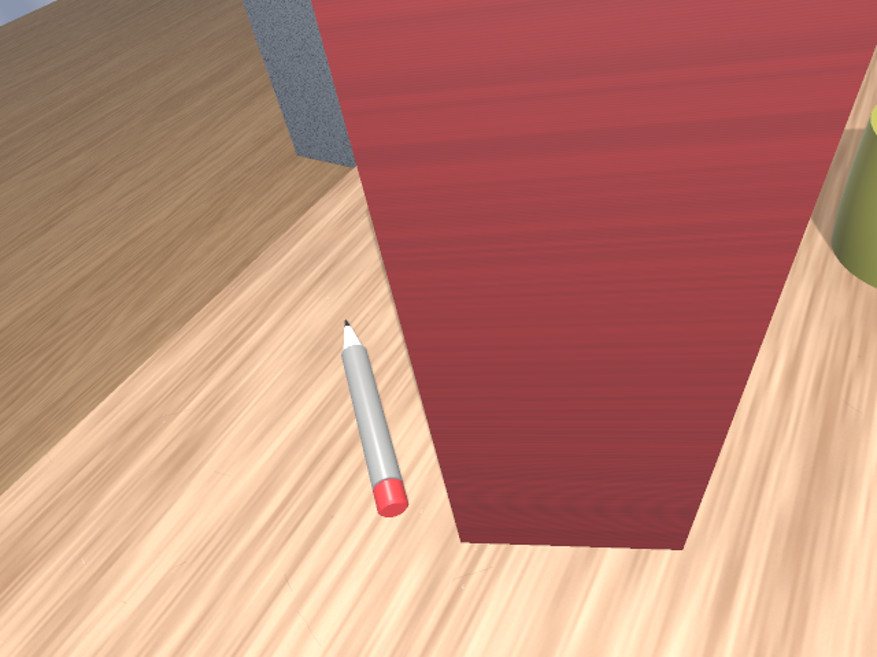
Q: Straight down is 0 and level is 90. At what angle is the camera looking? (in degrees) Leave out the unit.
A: 43
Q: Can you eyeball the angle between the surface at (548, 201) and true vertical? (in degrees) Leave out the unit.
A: 0
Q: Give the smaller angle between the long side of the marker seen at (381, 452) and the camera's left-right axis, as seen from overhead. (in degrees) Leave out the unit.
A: 74
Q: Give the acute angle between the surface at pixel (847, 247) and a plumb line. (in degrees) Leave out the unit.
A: 7
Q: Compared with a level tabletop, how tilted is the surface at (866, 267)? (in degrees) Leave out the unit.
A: 83
